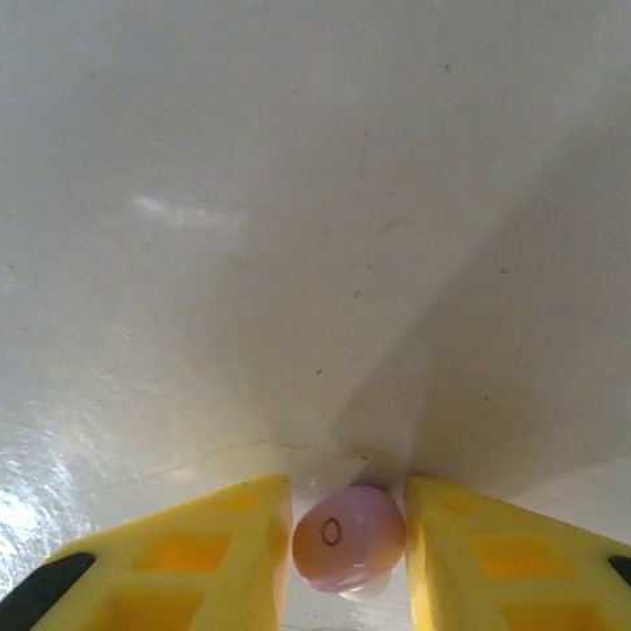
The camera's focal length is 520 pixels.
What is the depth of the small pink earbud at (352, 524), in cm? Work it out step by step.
Physical size ~ 1.9 cm
Edge pixels: (337, 595), (361, 484)
Size in pixels = sqrt((361 - 337)**2 + (595 - 484)**2) = 114 px
Depth = focal length * physical size / size in pixels = 520 * 1.9 / 114 = 8.7 cm
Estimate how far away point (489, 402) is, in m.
0.077
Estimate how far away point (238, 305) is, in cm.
7.4
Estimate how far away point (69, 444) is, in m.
0.099
